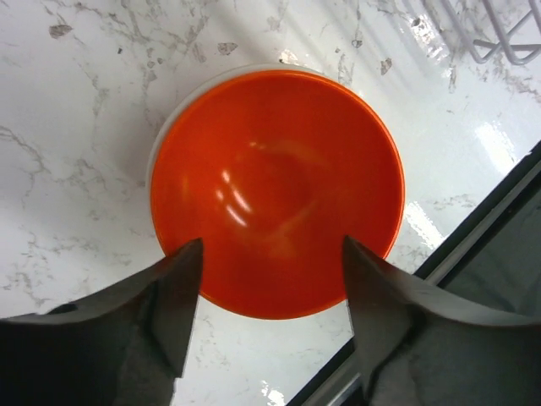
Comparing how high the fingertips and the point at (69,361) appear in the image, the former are higher.
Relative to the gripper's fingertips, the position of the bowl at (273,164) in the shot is higher.
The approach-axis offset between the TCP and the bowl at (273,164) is 5.7 cm.
